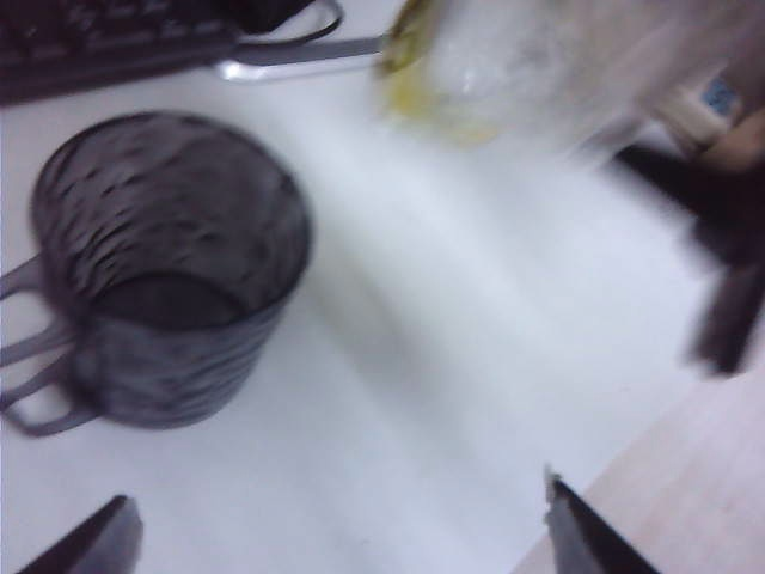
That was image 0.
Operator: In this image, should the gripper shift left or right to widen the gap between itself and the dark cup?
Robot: Right.
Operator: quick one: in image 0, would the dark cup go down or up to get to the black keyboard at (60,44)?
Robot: Up.
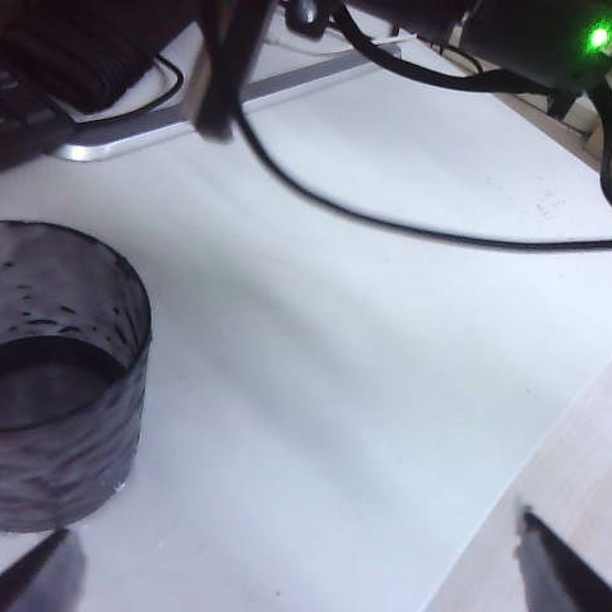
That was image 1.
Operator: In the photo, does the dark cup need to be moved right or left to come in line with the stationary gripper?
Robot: Right.
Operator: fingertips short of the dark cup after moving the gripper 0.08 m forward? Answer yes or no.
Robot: Yes.
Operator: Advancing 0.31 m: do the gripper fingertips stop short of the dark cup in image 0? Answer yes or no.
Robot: No.
